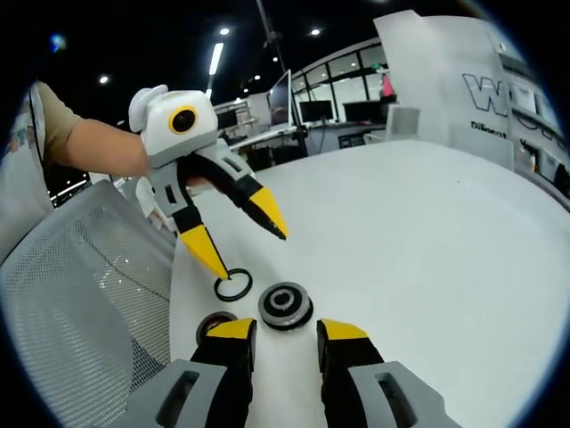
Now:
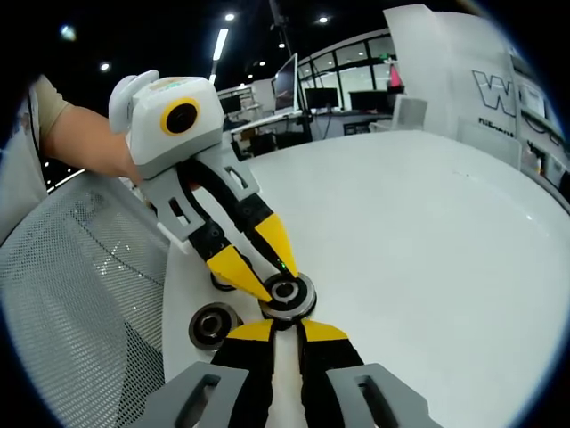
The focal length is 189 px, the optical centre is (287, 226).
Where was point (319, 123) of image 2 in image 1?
[314, 137]
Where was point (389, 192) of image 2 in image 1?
[380, 204]
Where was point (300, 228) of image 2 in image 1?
[296, 243]
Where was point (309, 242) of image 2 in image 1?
[304, 256]
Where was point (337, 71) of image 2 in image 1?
[330, 83]
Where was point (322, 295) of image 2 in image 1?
[317, 303]
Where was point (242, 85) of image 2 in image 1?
[238, 99]
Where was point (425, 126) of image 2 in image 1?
[419, 134]
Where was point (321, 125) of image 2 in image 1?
[316, 138]
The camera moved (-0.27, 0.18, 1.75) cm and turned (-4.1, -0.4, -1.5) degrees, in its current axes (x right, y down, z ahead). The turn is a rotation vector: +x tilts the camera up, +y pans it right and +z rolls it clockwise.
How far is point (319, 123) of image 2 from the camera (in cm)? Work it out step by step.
Same point in image 1: (314, 137)
Lens distortion: too large to triangulate
Estimated depth ≈ 190.9 cm
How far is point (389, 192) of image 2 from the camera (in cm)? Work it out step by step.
Same point in image 1: (380, 204)
Lens distortion: too large to triangulate
Estimated depth ≈ 25.9 cm
